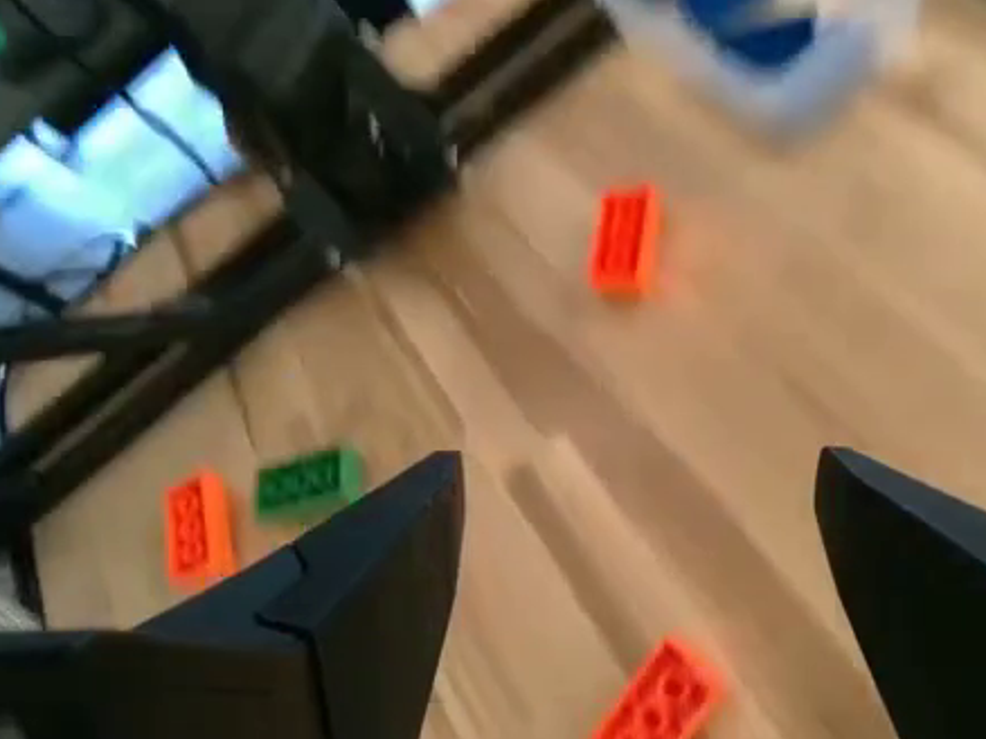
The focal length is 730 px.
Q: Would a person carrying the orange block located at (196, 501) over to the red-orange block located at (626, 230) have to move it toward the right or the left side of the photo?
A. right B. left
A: A. right
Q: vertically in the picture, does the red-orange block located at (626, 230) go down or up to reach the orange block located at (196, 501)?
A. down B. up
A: A. down
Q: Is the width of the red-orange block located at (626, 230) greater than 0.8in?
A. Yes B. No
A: A. Yes
